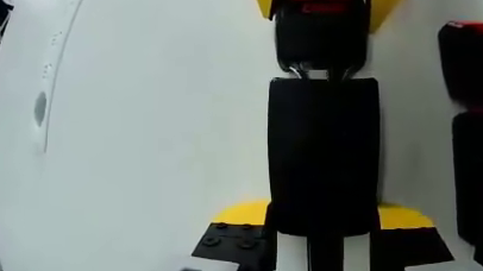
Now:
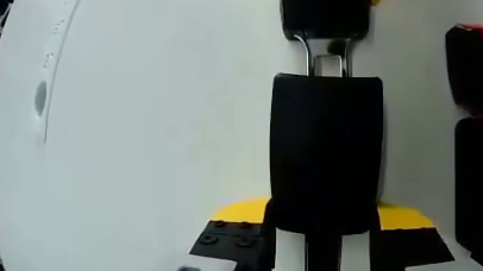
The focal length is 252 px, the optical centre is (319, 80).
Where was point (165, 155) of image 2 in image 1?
[165, 162]
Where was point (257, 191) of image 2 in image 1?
[257, 193]
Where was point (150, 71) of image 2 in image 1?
[148, 80]
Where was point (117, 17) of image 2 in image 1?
[114, 28]
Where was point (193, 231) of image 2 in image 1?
[195, 233]
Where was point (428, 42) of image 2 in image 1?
[422, 42]
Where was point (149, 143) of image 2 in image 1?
[148, 151]
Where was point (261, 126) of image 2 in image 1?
[258, 130]
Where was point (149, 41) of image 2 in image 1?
[146, 50]
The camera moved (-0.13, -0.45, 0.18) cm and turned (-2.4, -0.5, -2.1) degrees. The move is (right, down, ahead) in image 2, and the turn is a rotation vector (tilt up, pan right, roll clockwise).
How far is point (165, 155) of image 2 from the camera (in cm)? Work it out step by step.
In image 1: (165, 162)
Lens distortion: too large to triangulate
Estimated depth ~ 13.3 cm
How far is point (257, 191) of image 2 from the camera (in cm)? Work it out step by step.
In image 1: (257, 193)
Lens distortion: too large to triangulate
Estimated depth ~ 12.7 cm
